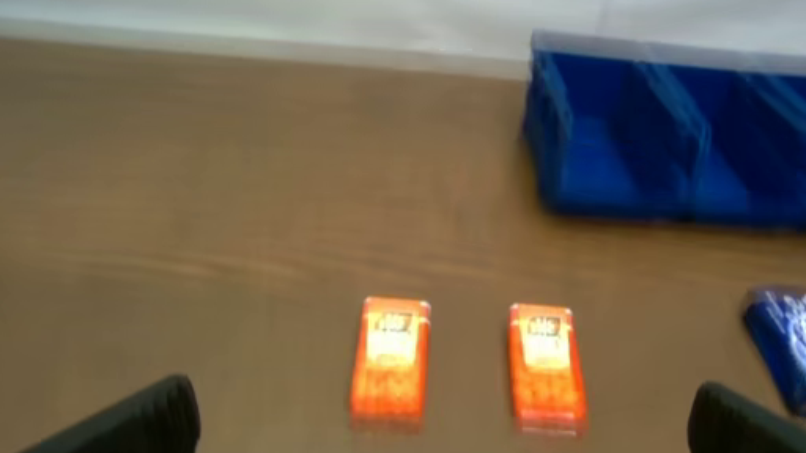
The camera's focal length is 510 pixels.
The blue tray at pixel (x=624, y=134) left of the gripper? Yes or no?
Answer:
no
Please report the distance between the fingertips and the orange box at pixel (x=547, y=379). Answer in centimetres.
Answer:
about 19.1 centimeters
What is the projected distance from the fingertips to the blue tray at pixel (x=624, y=134) along the approach direction? Answer in centimetres.
Answer:
about 38.8 centimeters
